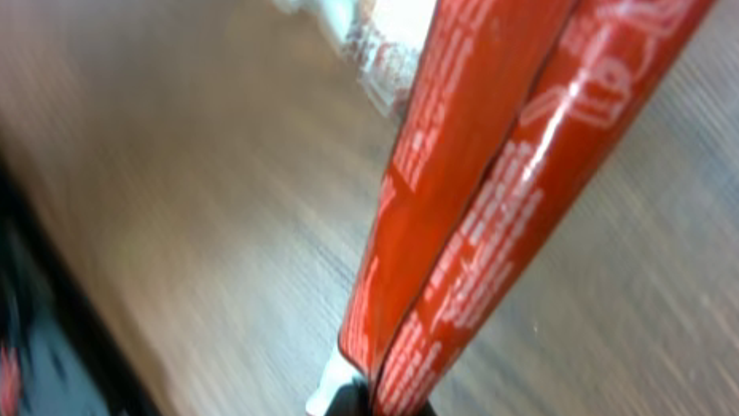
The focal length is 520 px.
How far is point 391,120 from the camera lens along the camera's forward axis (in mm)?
220

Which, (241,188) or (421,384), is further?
(241,188)

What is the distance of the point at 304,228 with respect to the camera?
24.4cm

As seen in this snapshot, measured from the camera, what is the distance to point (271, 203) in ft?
0.820

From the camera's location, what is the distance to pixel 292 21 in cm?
23.5

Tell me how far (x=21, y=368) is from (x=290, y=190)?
201mm

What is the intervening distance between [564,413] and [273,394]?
0.463 ft

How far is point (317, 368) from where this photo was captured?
0.816 ft

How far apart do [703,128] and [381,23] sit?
0.420 feet

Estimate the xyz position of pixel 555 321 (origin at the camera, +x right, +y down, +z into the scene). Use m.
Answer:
(0.073, 0.045, 0.199)

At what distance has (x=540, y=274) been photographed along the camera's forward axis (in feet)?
0.658

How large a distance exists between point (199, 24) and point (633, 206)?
212 mm

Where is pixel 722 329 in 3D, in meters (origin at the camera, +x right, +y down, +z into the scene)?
(0.125, 0.043, 0.175)

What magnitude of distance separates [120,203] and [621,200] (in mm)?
255

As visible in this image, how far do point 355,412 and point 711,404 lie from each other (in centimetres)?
16.5

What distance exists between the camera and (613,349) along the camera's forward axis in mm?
191

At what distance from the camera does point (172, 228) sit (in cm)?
27.8

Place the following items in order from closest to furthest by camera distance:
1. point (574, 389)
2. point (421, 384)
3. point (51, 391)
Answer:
point (421, 384)
point (574, 389)
point (51, 391)

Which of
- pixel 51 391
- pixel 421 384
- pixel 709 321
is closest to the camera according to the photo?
pixel 421 384

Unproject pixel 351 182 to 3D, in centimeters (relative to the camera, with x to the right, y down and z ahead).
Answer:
(-0.8, -1.1, 23.1)

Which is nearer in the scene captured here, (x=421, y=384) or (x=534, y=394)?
(x=421, y=384)

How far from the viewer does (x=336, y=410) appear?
8.0cm

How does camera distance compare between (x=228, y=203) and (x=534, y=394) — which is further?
(x=228, y=203)
